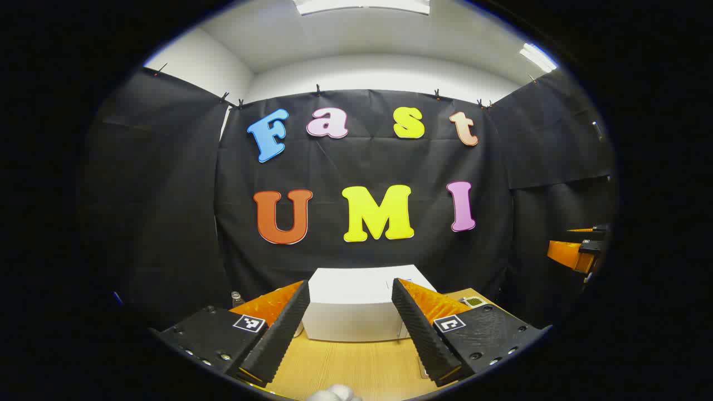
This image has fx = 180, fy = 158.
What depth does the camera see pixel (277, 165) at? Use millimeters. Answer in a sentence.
The depth of pixel (277, 165) is 811 millimeters.
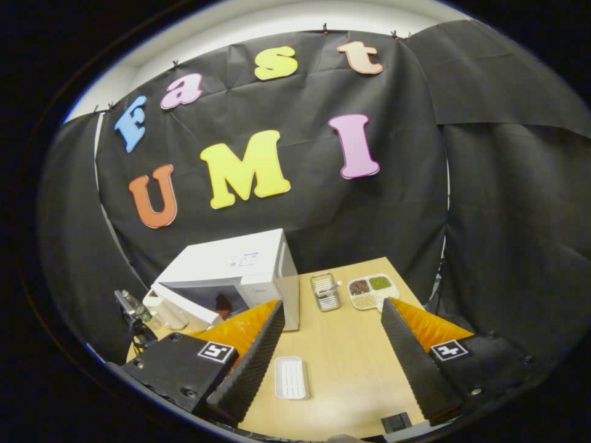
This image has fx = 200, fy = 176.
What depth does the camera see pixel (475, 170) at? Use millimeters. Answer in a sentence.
The depth of pixel (475, 170) is 532 millimeters.
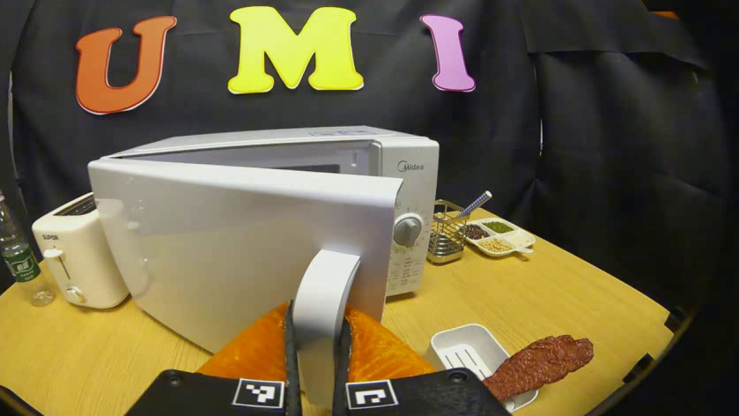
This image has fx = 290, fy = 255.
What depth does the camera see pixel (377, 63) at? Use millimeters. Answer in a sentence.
The depth of pixel (377, 63) is 672 millimeters.
